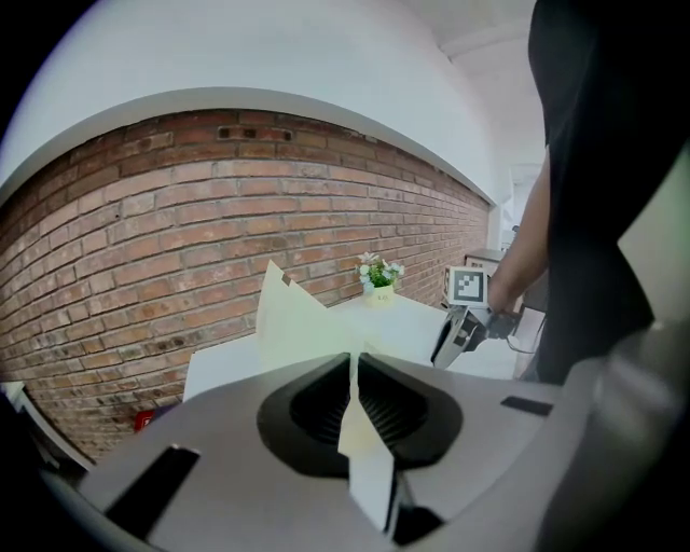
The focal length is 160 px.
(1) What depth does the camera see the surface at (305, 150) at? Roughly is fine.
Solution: 18 inches
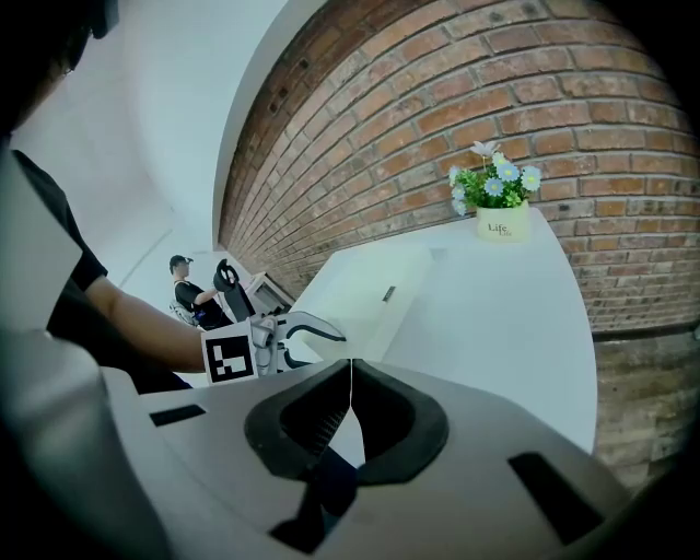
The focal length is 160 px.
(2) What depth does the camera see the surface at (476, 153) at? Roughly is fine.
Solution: 11 inches
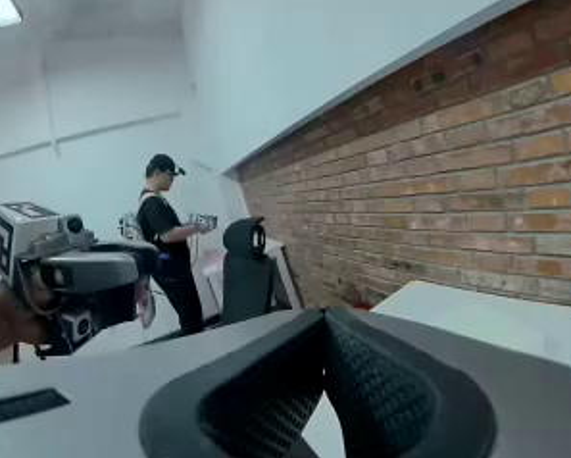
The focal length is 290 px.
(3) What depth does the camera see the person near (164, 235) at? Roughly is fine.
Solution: 83 inches
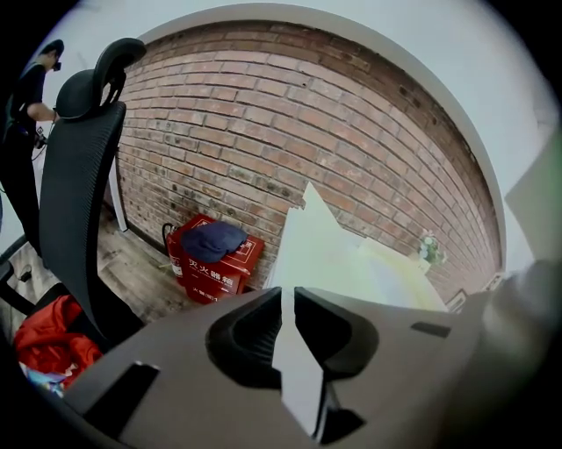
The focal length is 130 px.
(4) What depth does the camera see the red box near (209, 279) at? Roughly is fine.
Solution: 20 inches
